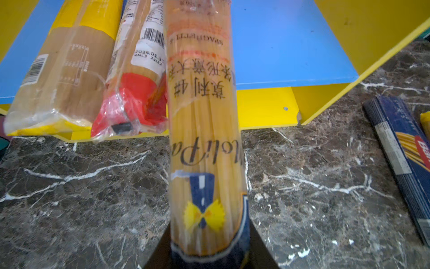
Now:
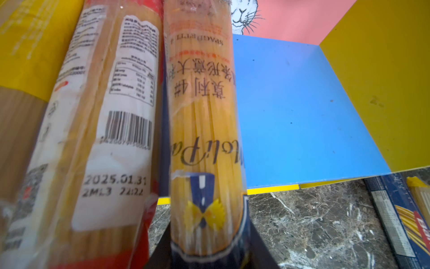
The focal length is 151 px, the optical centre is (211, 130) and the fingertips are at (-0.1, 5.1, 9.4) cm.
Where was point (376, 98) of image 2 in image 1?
[347, 19]
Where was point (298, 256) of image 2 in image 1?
[295, 172]
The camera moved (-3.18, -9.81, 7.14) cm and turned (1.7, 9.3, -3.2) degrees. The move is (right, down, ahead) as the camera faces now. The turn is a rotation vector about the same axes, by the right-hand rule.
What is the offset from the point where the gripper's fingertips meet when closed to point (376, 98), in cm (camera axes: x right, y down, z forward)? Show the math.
In image 1: (347, 19)
Lens distortion: small
Without the rotation = (347, 19) rotated by (-1.7, -9.3, 3.2) degrees = (311, 44)
Disparity in x = 311 - 376 = -65 px
Pixels from centre = 311 - 211 = 100 px
Depth = (focal length * move right - pixels from centre * move ahead) / disparity = (151 * (-3.18) - 100 * 7.14) / (-65) = (-480.18 - 714) / (-65) = -1194.18 / (-65) = 18.4 cm
Right of the camera ≈ 20.2 cm
Down from the camera ≈ -3.6 cm
From the fingertips = (right, down, depth) - fingertips = (20.2, -3.6, 18.4) - (-0.1, 5.1, 9.4) = (20.3, -8.7, 9.0) cm
Between the fingers? no
